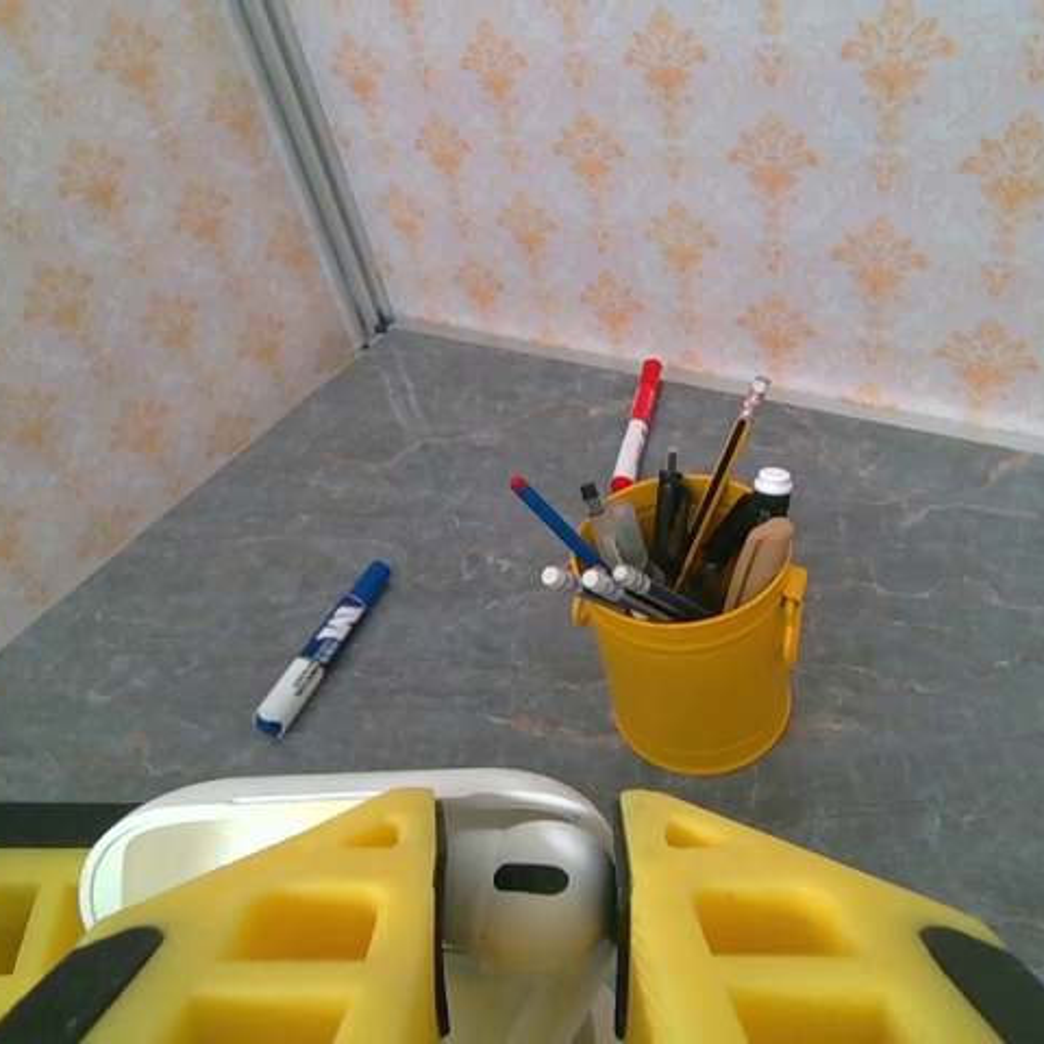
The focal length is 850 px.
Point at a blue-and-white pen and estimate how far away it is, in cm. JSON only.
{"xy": [275, 716], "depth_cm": 47.4}
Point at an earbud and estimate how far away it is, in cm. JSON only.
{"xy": [531, 886], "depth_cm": 8.5}
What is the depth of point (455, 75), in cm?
64.6
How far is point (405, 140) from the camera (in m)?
0.718
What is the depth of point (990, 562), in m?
0.473
